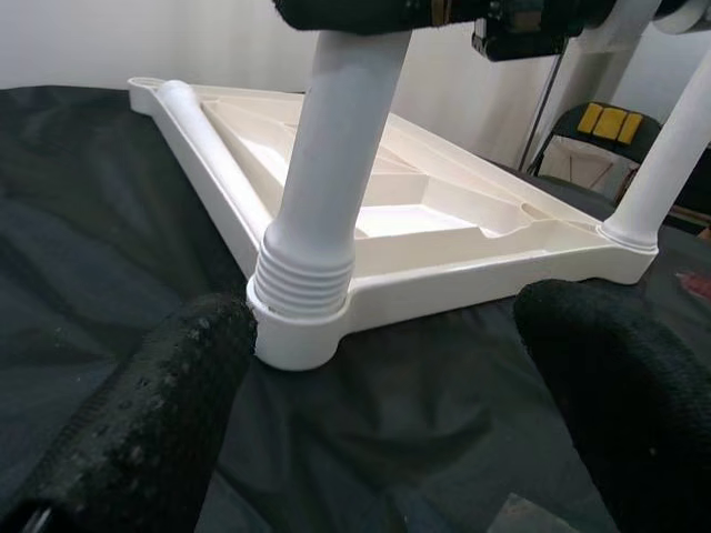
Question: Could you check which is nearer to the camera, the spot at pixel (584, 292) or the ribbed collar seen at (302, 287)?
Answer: I'd say the spot at pixel (584, 292).

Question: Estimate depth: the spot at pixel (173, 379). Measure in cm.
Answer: I'd estimate 6.6 cm.

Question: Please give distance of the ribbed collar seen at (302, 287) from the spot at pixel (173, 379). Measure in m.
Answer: ~0.146 m

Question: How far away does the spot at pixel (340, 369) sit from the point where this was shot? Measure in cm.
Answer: Estimated at 25.1 cm.

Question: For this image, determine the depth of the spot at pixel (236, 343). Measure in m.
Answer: Around 0.088 m.

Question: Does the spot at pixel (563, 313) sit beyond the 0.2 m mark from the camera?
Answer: Nope.

